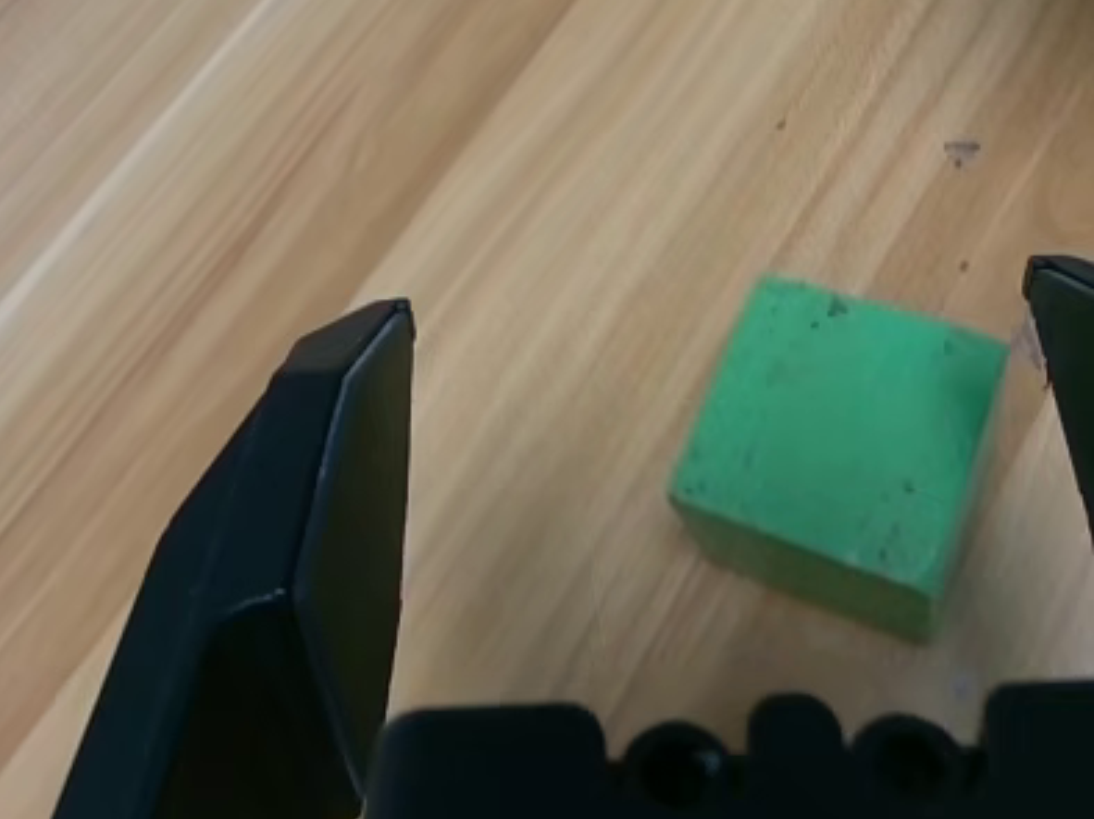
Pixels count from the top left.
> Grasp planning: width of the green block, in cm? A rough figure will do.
4
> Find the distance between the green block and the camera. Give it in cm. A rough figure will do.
17
